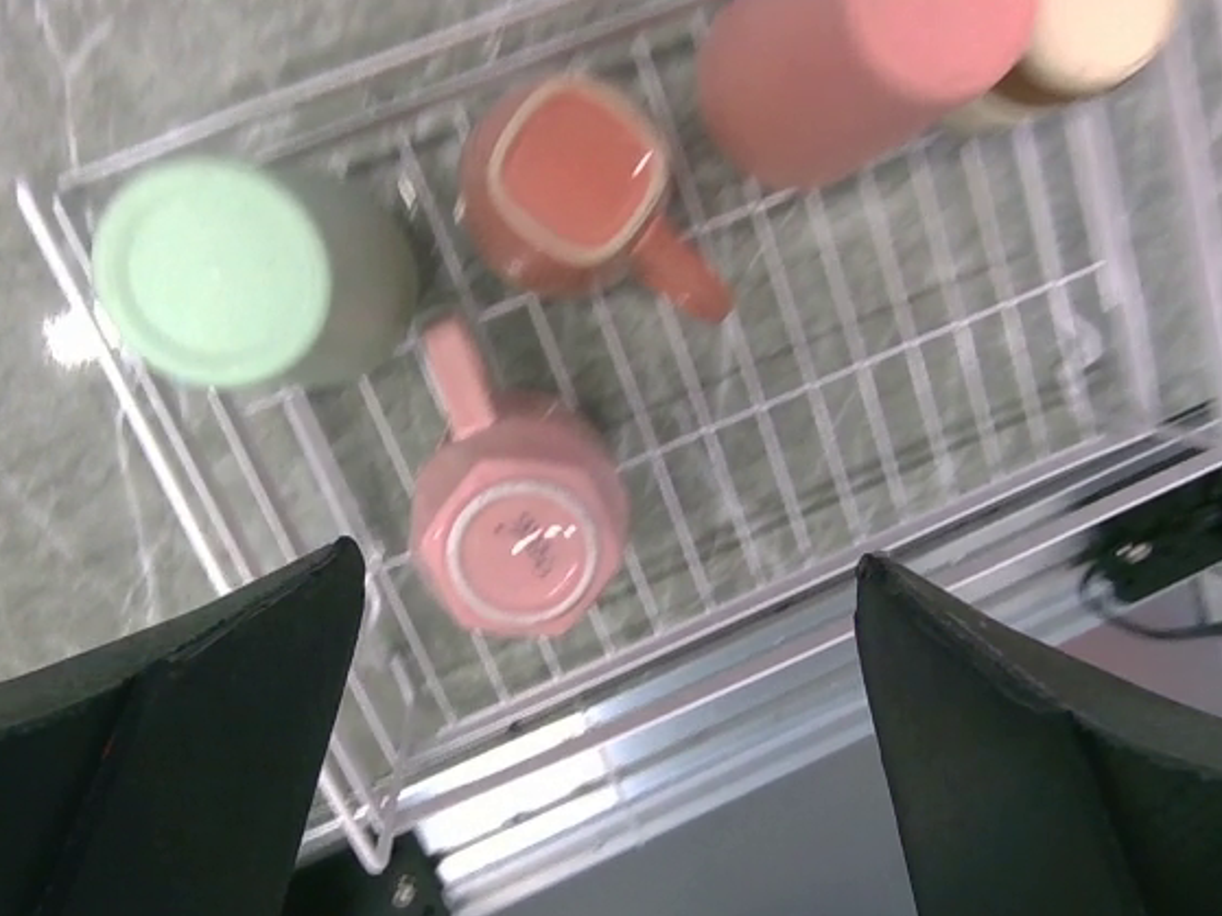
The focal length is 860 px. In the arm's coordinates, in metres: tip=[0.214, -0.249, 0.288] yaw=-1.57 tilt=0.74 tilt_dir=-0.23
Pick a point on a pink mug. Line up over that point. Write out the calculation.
Pink mug: pixel (521, 510)
Spot straight below the gripper: (544, 457)
Error right in the picture ~ -0.008 m
Error up in the picture ~ -0.016 m
Picture right, in the arm's axes = (cos(yaw), sin(yaw)) = (cos(-1.57), sin(-1.57)) = (0.001, -1.000)
Picture up, in the arm's axes = (-sin(yaw), cos(yaw)) = (1.000, 0.001)
Move = error right * picture right + error up * picture up = -0.008 * (0.001, -1.000) + (-0.016) * (1.000, 0.001) = (-0.016, 0.008) m
Target = tip + move = (0.214, -0.249) + (-0.016, 0.008) = (0.198, -0.241) m
Length of the move = sqrt((-0.016)**2 + 0.008**2) = 0.018 m
Lined up before the move (within 0.02 m)? 0.018 < 0.02, so yes
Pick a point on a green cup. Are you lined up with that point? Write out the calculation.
Green cup: pixel (243, 276)
Spot straight below the gripper: (544, 457)
Error right in the picture ~ -0.081 m
Error up in the picture ~ 0.053 m
Picture right, in the arm's axes = (cos(yaw), sin(yaw)) = (cos(-1.57), sin(-1.57)) = (0.001, -1.000)
Picture up, in the arm's axes = (-sin(yaw), cos(yaw)) = (1.000, 0.001)
Move = error right * picture right + error up * picture up = -0.081 * (0.001, -1.000) + 0.053 * (1.000, 0.001) = (0.053, 0.081) m
Target = tip + move = (0.214, -0.249) + (0.053, 0.081) = (0.267, -0.168) m
Length of the move = sqrt(0.053**2 + 0.081**2) = 0.097 m
Lined up (within 0.02 m)? 0.097 >= 0.02, so no
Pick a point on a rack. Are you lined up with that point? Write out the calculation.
Rack: pixel (954, 335)
Spot straight below the gripper: (544, 457)
Error right in the picture ~ 0.228 m
Error up in the picture ~ 0.038 m
Picture right, in the arm's axes = (cos(yaw), sin(yaw)) = (cos(-1.57), sin(-1.57)) = (0.001, -1.000)
Picture up, in the arm's axes = (-sin(yaw), cos(yaw)) = (1.000, 0.001)
Move = error right * picture right + error up * picture up = 0.228 * (0.001, -1.000) + 0.038 * (1.000, 0.001) = (0.038, -0.228) m
Target = tip + move = (0.214, -0.249) + (0.038, -0.228) = (0.252, -0.477) m
Length of the move = sqrt(0.038**2 + (-0.228)**2) = 0.231 m
Lined up (within 0.02 m)? 0.231 >= 0.02, so no
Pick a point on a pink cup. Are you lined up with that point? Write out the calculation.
Pink cup: pixel (871, 36)
Spot straight below the gripper: (544, 457)
Error right in the picture ~ 0.090 m
Error up in the picture ~ 0.124 m
Picture right, in the arm's axes = (cos(yaw), sin(yaw)) = (cos(-1.57), sin(-1.57)) = (0.001, -1.000)
Picture up, in the arm's axes = (-sin(yaw), cos(yaw)) = (1.000, 0.001)
Move = error right * picture right + error up * picture up = 0.090 * (0.001, -1.000) + 0.124 * (1.000, 0.001) = (0.124, -0.090) m
Target = tip + move = (0.214, -0.249) + (0.124, -0.090) = (0.338, -0.339) m
Length of the move = sqrt(0.124**2 + (-0.090)**2) = 0.153 m
Lined up (within 0.02 m)? 0.153 >= 0.02, so no
